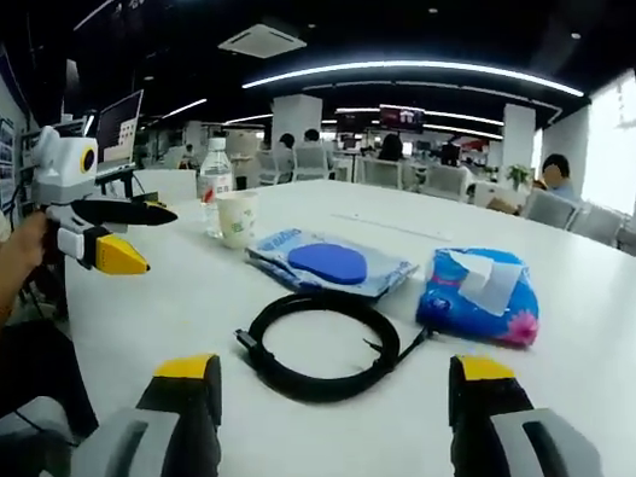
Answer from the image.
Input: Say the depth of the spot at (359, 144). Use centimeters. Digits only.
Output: 454.4
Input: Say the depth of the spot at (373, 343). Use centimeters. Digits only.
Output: 21.4
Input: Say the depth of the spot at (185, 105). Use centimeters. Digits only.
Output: 499.1
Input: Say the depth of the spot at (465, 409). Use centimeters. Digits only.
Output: 5.9
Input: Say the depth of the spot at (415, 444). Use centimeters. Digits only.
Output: 11.4
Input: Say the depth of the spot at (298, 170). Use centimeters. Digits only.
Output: 384.1
